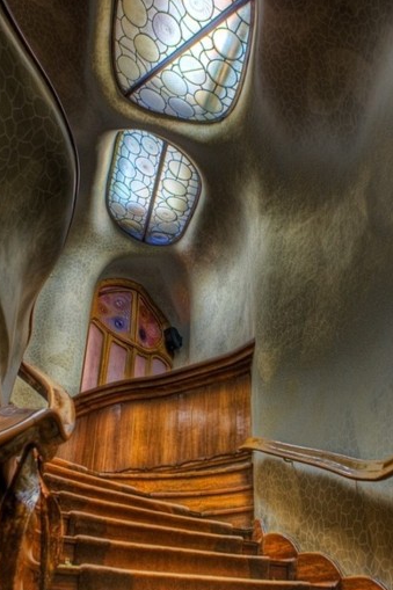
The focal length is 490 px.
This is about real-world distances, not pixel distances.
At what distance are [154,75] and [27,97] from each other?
11.9 ft

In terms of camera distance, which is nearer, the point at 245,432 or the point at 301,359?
the point at 301,359

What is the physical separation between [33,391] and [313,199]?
3969 mm

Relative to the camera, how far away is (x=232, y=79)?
19.8 feet

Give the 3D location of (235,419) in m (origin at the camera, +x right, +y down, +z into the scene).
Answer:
(0.39, 1.24, 4.78)

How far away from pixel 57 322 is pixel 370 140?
4.89 metres

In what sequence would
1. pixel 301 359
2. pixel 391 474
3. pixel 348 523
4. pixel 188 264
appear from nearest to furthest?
1. pixel 391 474
2. pixel 348 523
3. pixel 301 359
4. pixel 188 264

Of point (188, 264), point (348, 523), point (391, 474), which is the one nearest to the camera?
point (391, 474)

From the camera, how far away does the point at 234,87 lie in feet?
19.7

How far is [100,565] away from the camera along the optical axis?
6.60ft

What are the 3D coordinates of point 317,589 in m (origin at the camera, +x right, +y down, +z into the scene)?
(0.59, 1.44, 2.29)

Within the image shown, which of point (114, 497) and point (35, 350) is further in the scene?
point (35, 350)

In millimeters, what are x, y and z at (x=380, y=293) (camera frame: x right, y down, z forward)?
(1009, -4, 2662)

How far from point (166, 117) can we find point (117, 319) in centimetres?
336

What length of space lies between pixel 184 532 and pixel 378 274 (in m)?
1.77

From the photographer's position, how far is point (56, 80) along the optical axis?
221 inches

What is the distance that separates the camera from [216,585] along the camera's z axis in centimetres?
196

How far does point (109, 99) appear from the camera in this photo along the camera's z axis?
606cm

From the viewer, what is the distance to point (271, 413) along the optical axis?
3.87 m

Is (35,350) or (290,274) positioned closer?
(290,274)

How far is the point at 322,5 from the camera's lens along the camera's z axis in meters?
3.95

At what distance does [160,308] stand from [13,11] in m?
4.89

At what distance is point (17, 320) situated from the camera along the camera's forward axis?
126 inches
